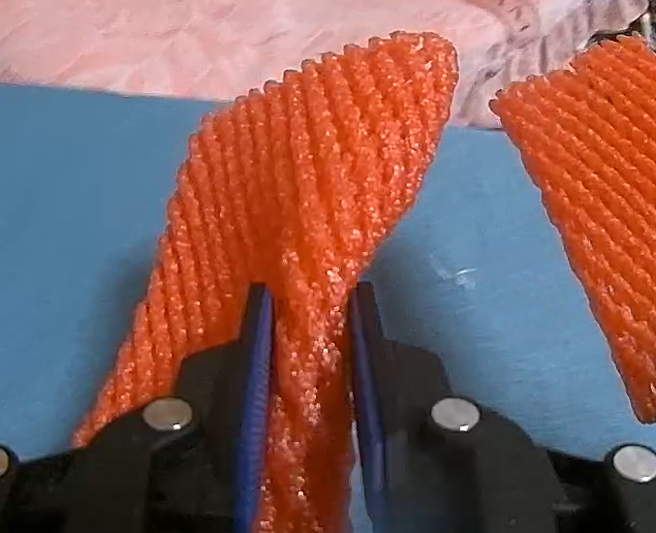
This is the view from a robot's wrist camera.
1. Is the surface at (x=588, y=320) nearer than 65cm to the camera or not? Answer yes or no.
Yes
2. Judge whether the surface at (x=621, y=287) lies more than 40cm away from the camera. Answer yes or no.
No
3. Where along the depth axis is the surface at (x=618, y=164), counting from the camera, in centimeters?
17.8
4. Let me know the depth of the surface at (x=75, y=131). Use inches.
14.7
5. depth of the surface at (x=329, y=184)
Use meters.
0.133
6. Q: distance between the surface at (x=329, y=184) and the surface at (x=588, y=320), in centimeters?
22.6
